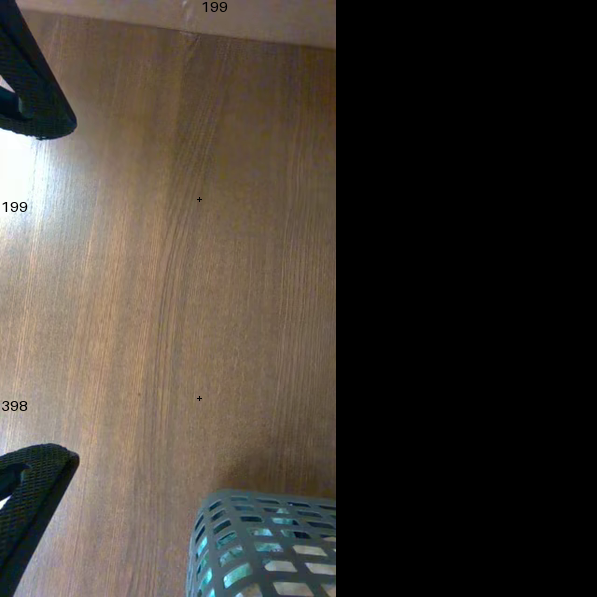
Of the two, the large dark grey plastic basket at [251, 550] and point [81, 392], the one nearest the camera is the large dark grey plastic basket at [251, 550].
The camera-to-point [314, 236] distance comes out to seventeen inches.
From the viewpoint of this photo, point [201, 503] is fifteen inches away.
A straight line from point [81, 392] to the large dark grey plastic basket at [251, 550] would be ten inches long.
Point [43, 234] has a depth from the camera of seventeen inches.
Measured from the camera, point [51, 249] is sixteen inches away.
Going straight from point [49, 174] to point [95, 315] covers eight inches.
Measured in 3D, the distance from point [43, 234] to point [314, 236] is fifteen inches.
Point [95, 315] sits sixteen inches from the camera.
